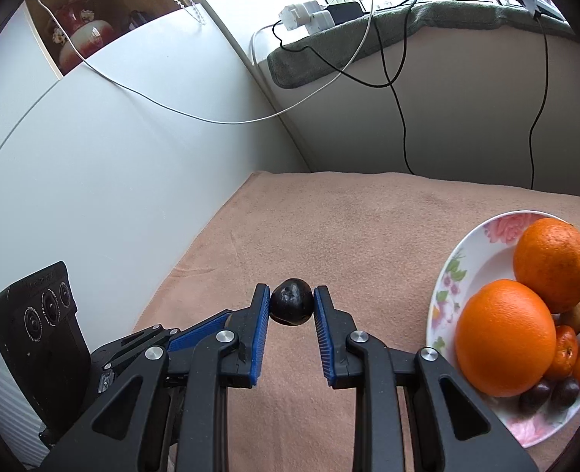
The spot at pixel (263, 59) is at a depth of 0.373 m.
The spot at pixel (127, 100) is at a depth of 0.249 m.
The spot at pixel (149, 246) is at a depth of 0.329 m.
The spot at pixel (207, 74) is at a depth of 0.338 m.
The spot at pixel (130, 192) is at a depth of 0.290 m.
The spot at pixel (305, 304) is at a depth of 0.113 m.
